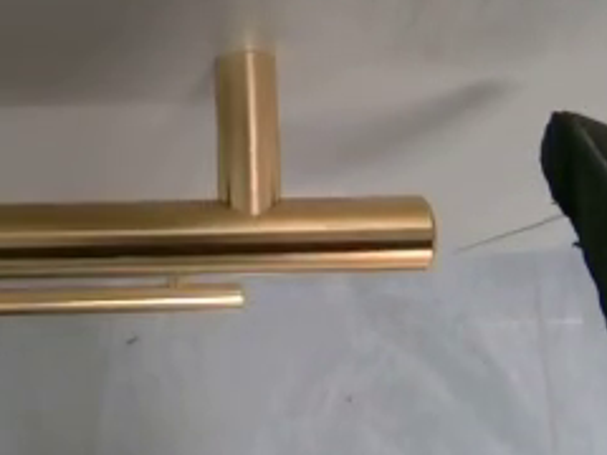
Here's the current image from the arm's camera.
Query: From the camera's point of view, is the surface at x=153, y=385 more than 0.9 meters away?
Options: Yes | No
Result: No
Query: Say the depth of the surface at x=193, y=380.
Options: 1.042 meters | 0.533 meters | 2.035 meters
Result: 0.533 meters
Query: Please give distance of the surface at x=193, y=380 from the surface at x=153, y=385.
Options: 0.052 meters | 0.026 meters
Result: 0.026 meters
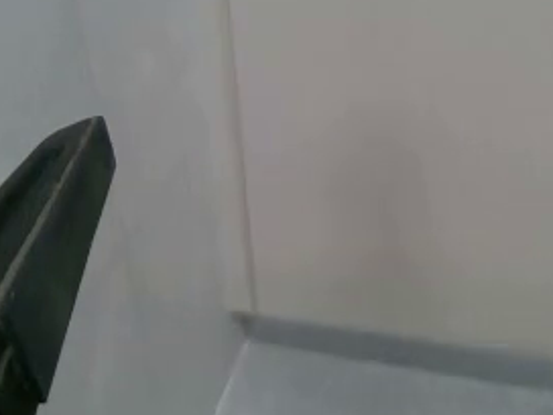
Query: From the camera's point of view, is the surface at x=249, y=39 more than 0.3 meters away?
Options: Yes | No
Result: Yes
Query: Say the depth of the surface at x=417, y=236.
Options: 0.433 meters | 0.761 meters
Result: 0.761 meters
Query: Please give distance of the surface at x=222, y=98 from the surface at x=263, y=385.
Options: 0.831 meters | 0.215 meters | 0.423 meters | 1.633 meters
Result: 0.423 meters
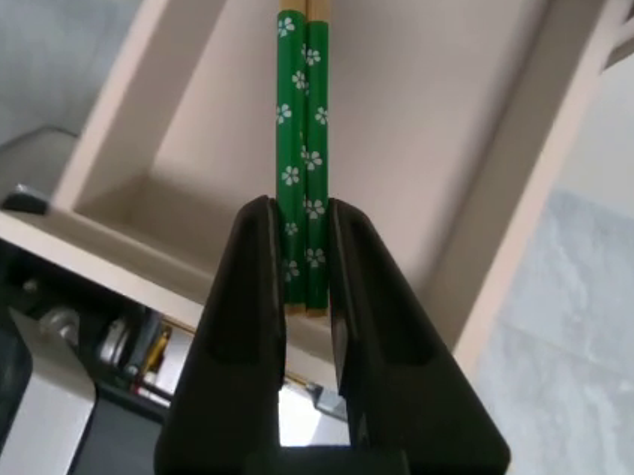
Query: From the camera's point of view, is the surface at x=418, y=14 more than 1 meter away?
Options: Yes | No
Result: No
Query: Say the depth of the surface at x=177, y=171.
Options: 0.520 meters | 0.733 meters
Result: 0.520 meters
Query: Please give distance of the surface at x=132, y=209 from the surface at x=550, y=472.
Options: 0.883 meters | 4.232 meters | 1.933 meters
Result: 0.883 meters
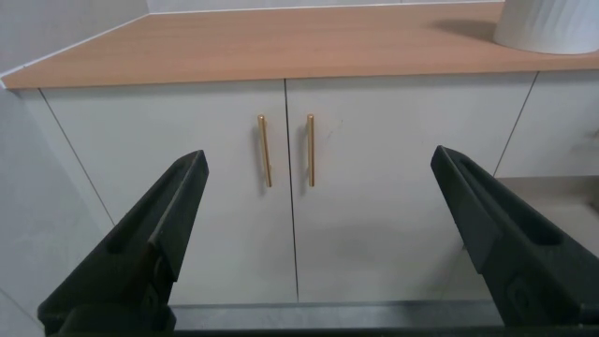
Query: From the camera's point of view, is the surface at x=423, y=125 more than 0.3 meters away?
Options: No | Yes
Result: Yes
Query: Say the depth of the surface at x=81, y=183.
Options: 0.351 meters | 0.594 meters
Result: 0.594 meters
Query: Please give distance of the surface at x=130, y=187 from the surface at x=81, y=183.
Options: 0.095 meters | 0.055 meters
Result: 0.095 meters
